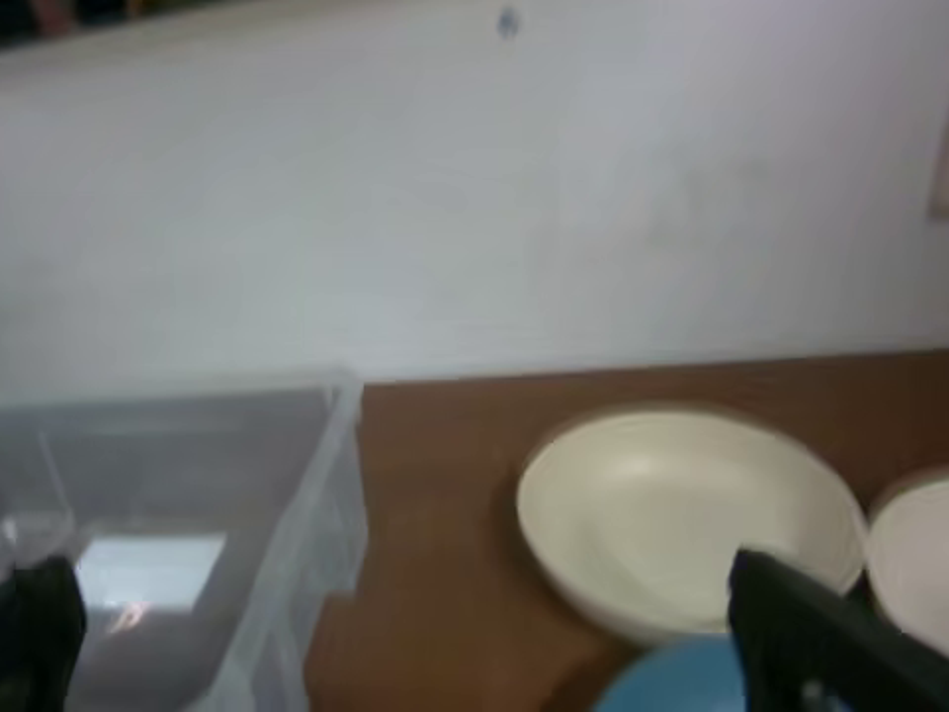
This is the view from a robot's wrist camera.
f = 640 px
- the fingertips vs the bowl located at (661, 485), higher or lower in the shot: Lower.
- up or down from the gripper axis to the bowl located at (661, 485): Down.
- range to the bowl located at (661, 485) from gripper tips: 434 mm.
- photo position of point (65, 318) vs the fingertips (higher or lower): Higher.
